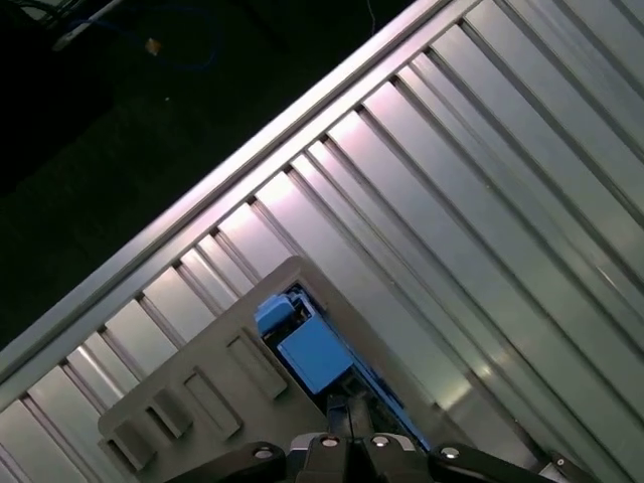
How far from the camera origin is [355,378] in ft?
0.56

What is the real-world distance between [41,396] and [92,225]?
2.919 feet

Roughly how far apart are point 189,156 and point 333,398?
41.61 inches

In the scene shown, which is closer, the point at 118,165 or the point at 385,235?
the point at 385,235

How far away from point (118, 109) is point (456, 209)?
1.09m

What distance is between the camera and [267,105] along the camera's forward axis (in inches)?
43.96

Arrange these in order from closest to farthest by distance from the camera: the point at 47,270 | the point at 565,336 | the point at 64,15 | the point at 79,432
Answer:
1. the point at 79,432
2. the point at 565,336
3. the point at 64,15
4. the point at 47,270

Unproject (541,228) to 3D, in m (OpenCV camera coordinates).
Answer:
(0.185, -0.015, 0.333)

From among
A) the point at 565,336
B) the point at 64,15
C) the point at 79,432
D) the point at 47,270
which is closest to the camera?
the point at 79,432

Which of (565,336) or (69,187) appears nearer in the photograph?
(565,336)

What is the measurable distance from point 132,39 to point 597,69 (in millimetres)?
1189

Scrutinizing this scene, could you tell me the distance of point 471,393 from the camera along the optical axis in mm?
322

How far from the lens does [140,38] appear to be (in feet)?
3.69

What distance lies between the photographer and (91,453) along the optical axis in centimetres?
30.9

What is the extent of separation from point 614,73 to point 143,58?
45.53 inches

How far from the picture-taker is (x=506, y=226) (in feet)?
1.09

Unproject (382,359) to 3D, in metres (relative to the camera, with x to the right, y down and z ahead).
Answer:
(0.048, 0.090, 0.317)

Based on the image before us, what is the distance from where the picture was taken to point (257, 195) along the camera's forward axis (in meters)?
0.33

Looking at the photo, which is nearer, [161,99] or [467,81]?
[467,81]

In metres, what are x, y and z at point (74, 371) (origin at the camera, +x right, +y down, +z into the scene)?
(-0.198, 0.100, 0.315)

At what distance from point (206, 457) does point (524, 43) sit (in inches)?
17.01

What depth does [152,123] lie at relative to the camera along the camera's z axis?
1.11 meters

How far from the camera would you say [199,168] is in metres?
1.10
